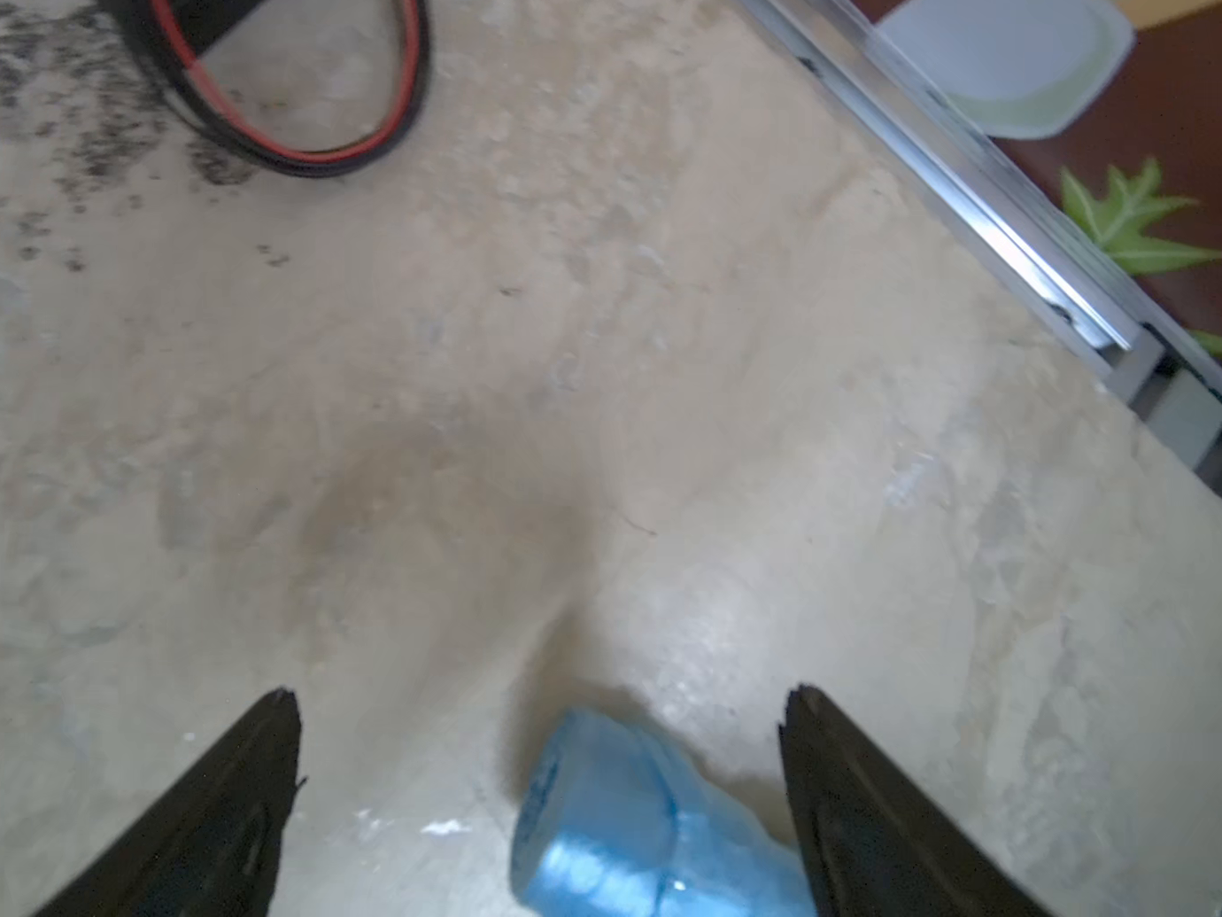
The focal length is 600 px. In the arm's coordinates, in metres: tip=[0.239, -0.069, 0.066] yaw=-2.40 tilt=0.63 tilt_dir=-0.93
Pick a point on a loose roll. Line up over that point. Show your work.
Loose roll: at (623, 830)
Going straight down, the gripper lands at: (525, 633)
Offset right in the image ≈ 0.018 m
Offset up in the image ≈ -0.029 m
Image right, in the arm's axes = (cos(yaw), sin(yaw)) = (cos(-2.40), sin(-2.40)) = (-0.737, -0.675)
Image up, in the arm's axes = (-sin(yaw), cos(yaw)) = (0.675, -0.737)
Move = offset right × image right + offset up × image up = 0.018 × (-0.737, -0.675) + (-0.029) × (0.675, -0.737) = (-0.033, 0.009) m
Goal = tip + move = (0.239, -0.069) + (-0.033, 0.009) = (0.206, -0.060) m
Distance to move = √((-0.033)² + 0.009²) = 0.034 m
Lined up before the move (within 0.02 m)? 0.034 ≥ 0.02, so no
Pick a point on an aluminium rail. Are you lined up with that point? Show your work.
Aluminium rail: at (980, 157)
Going straight down, the gripper lands at: (525, 633)
Offset right in the image ≈ 0.164 m
Offset up in the image ≈ 0.144 m
Image right, in the arm's axes = (cos(yaw), sin(yaw)) = (cos(-2.40), sin(-2.40)) = (-0.737, -0.675)
Image up, in the arm's axes = (-sin(yaw), cos(yaw)) = (0.675, -0.737)
Move = offset right × image right + offset up × image up = 0.164 × (-0.737, -0.675) + 0.144 × (0.675, -0.737) = (-0.024, -0.217) m
Goal = tip + move = (0.239, -0.069) + (-0.024, -0.217) = (0.215, -0.286) m
Distance to move = √((-0.024)² + (-0.217)²) = 0.218 m
Lined up (within 0.02 m)? 0.218 ≥ 0.02, so no
